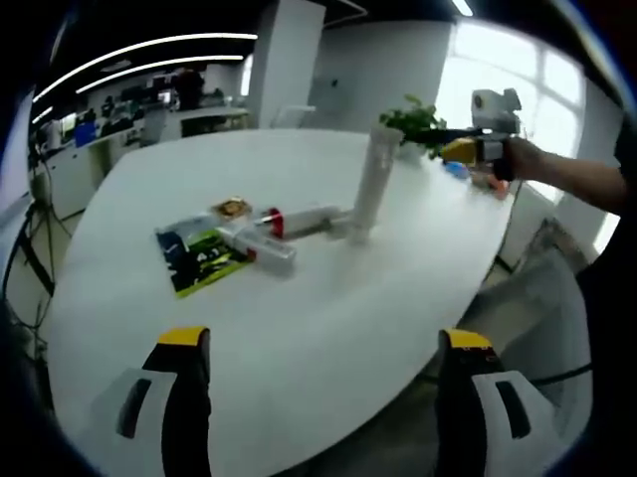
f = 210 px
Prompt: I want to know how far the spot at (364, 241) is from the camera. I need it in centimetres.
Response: 35.6 centimetres

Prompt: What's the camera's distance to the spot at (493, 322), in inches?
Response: 9.6 inches

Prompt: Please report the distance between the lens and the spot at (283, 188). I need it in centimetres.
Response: 46.9 centimetres

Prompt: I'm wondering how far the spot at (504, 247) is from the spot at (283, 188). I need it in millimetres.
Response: 2463 millimetres

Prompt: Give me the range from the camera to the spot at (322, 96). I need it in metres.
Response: 3.064 metres

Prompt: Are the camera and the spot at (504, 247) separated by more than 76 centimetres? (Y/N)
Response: Y

